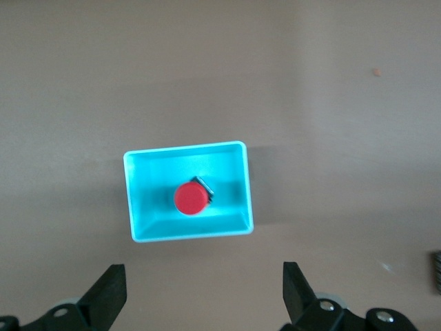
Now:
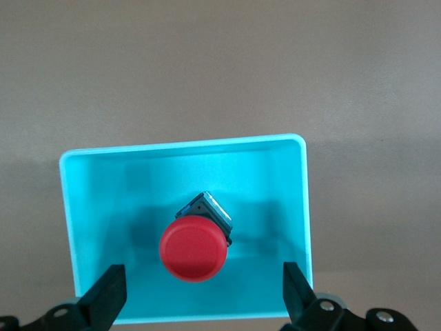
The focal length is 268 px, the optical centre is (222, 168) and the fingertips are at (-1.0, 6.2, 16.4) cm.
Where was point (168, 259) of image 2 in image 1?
[178, 203]
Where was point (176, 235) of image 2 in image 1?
[182, 191]
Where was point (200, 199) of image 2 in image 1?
[194, 179]
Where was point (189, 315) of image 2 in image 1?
[190, 234]
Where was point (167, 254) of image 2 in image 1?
[178, 200]
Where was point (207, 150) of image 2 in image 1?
[198, 152]
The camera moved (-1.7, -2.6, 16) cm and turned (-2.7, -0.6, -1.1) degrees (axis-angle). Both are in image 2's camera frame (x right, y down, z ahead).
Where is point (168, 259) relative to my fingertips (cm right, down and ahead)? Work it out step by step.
Match in image 1: (178, 203)
Lens distortion: small
Corrected for the turn = (178, 203) rotated by (2.7, 0.6, 1.1) degrees = (181, 189)
Disparity in y = 189 - 259 = -70 px
Pixels from centre = 189 - 168 = 21 px
Depth = (focal length * move down - pixels from centre * move ahead) / disparity = (268 * (-2.6) - 21 * 16) / (-70) = (-696.8 - 336) / (-70) = -1032.8 / (-70) = 14.8 cm
Right of the camera = (x - centre x) * depth / focal length = (168 - 222) * 14.8 / 268 = -3.0 cm
Down from the camera = (y - centre y) * depth / focal length = (259 - 168) * 14.8 / 268 = 5.0 cm
From the fingertips = (right, down, depth) - fingertips = (-3.0, 5.0, 14.8) - (-1.0, 6.2, 16.4) = (-2.0, -1.2, -1.6) cm
Is that point where the fingertips would close? maybe
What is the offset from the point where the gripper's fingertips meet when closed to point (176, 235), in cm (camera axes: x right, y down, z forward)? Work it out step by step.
Match in image 1: (182, 191)
Lens distortion: small
Corrected for the turn = (182, 191) rotated by (2.7, 0.6, 1.1) degrees = (185, 178)
Disparity in y = 178 - 235 = -57 px
Pixels from centre = 178 - 168 = 10 px
Depth = (focal length * move down - pixels from centre * move ahead) / disparity = (268 * (-2.6) - 10 * 16) / (-57) = (-696.8 - 160) / (-57) = -856.8 / (-57) = 15.0 cm
Right of the camera = (x - centre x) * depth / focal length = (176 - 222) * 15.0 / 268 = -2.6 cm
Down from the camera = (y - centre y) * depth / focal length = (235 - 168) * 15.0 / 268 = 3.8 cm
From the fingertips = (right, down, depth) - fingertips = (-2.6, 3.8, 15.0) - (-1.0, 6.2, 16.4) = (-1.6, -2.4, -1.4) cm
Is that point where the fingertips would close? no
